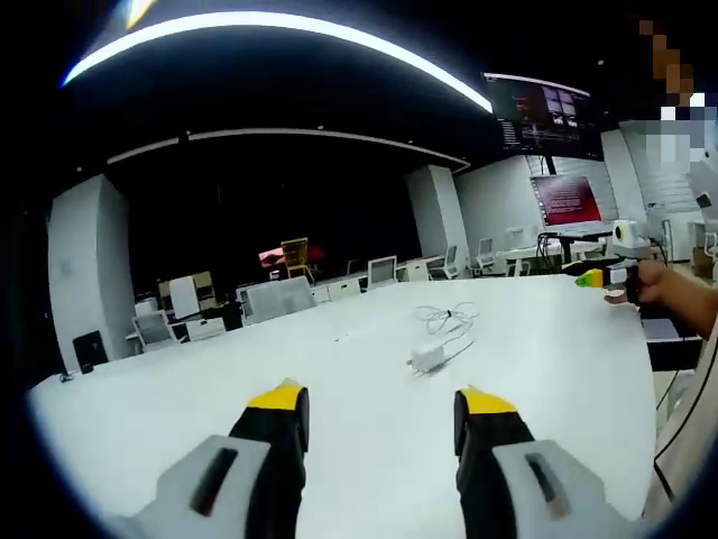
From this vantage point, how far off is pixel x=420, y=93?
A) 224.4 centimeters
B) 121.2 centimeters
A
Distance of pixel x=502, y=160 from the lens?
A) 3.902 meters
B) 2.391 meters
A
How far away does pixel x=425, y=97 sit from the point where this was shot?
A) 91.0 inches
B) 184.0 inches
A
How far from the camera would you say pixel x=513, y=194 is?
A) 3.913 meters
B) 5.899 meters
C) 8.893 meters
A
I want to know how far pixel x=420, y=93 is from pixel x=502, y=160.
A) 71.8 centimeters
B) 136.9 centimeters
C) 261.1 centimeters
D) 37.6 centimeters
C
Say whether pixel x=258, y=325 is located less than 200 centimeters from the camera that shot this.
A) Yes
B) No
A
